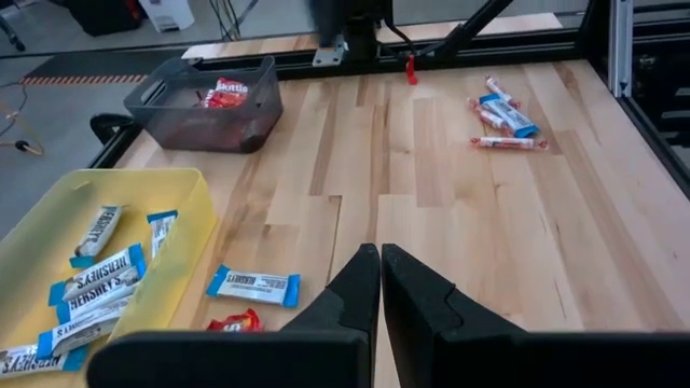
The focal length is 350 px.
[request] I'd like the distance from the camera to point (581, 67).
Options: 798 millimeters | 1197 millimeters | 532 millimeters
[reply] 532 millimeters
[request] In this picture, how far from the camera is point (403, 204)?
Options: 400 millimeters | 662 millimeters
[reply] 400 millimeters
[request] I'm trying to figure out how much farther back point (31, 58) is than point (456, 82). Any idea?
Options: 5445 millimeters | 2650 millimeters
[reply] 2650 millimeters
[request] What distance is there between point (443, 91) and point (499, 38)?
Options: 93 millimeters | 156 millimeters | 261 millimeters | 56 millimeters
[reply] 156 millimeters
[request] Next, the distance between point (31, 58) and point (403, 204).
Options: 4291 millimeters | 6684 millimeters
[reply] 4291 millimeters
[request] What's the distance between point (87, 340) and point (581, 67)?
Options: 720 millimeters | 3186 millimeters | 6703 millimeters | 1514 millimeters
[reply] 720 millimeters
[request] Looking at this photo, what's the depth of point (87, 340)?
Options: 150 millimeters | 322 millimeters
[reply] 322 millimeters
